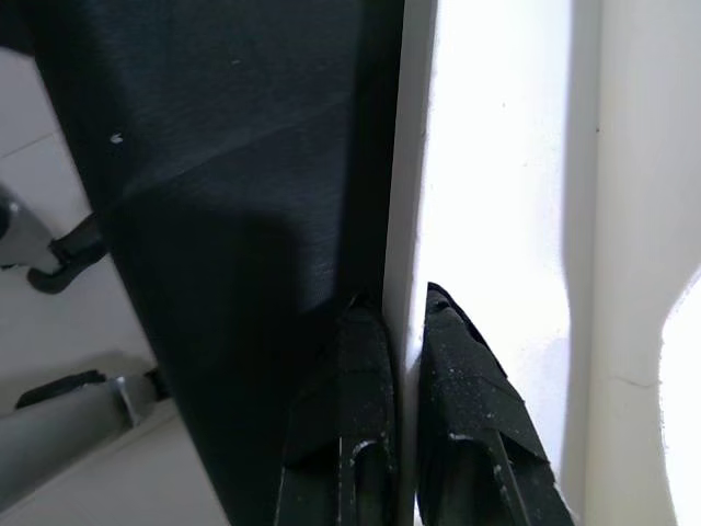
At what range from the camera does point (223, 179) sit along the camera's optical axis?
0.129 meters

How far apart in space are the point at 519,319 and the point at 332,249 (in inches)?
2.31

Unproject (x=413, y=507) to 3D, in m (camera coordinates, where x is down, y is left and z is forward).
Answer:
(0.040, -0.010, 0.070)

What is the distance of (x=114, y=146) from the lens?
0.425 ft

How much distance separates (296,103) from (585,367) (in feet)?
0.388

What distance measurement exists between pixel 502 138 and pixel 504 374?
91 millimetres

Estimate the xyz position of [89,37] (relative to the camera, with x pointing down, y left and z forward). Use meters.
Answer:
(-0.067, 0.080, 0.133)

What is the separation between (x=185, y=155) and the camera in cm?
13.0

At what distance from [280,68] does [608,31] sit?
0.116 m

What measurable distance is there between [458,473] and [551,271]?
0.093 meters

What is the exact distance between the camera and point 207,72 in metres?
0.133

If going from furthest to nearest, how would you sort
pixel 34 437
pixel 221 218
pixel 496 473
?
pixel 34 437, pixel 221 218, pixel 496 473

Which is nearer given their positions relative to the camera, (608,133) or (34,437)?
(608,133)

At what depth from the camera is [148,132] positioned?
0.130m

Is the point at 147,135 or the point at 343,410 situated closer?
the point at 343,410

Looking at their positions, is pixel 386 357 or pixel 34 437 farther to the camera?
pixel 34 437

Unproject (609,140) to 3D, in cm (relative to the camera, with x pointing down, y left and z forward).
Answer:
(-4.0, -8.9, 15.0)

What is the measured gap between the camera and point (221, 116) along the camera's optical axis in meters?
0.131

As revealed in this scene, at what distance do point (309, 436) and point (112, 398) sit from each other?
19.40 inches

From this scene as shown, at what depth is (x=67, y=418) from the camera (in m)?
0.395

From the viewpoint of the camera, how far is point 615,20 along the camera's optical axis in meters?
0.155

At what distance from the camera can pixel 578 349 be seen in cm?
13.3

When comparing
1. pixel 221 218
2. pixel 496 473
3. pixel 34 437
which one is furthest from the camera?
pixel 34 437
